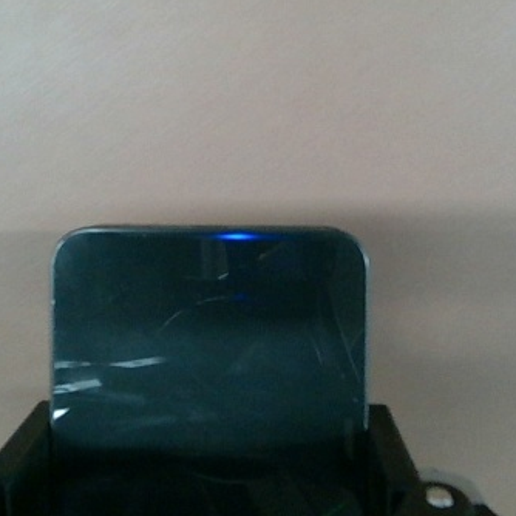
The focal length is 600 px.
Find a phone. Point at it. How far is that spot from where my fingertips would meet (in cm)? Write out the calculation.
Where the fingertips would meet: pixel (217, 427), depth ≈ 16.4 cm
Phone: pixel (210, 370), depth ≈ 13.3 cm
Ahead = object depth − fingertip depth = 13.3 − 16.4 = -3.1 cm
Right of the fingertips ≈ 0.0 cm
Down from the fingertips ≈ -2.4 cm
Total distance = √(ahead² + right² + down²) = √((-3.1)² + 0.0² + (-2.4)²) = 3.9 cm
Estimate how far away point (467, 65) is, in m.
0.199
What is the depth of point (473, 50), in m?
0.198
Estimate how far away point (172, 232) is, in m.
0.133
